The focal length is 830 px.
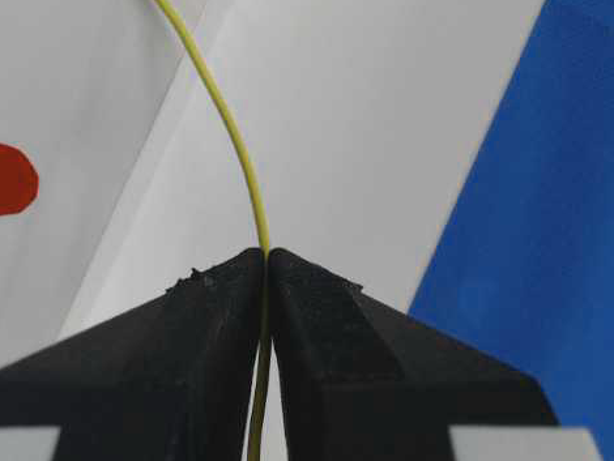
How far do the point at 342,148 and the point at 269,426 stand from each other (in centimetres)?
7.7

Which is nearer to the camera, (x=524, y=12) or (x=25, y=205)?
(x=25, y=205)

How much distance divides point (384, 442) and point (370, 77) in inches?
6.18

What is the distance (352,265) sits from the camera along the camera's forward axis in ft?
0.734

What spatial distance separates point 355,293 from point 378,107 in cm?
10.4

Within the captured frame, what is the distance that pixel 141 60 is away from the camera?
0.189 meters

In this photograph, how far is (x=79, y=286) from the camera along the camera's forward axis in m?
0.192

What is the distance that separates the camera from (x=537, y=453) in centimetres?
6.8

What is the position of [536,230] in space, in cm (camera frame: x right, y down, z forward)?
(6.8, 0.0, 25.0)

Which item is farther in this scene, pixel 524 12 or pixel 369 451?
pixel 524 12

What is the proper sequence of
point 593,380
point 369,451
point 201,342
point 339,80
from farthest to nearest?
point 593,380 → point 339,80 → point 201,342 → point 369,451

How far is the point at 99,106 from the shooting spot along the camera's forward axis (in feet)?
0.617

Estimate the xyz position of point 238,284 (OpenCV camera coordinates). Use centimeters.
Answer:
(-1.1, 0.8, 12.9)

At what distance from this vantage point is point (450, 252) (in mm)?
244

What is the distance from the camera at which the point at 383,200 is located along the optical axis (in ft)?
0.732

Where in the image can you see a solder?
(231,128)

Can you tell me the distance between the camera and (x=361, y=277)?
0.225 metres

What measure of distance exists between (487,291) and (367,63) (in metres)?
0.079
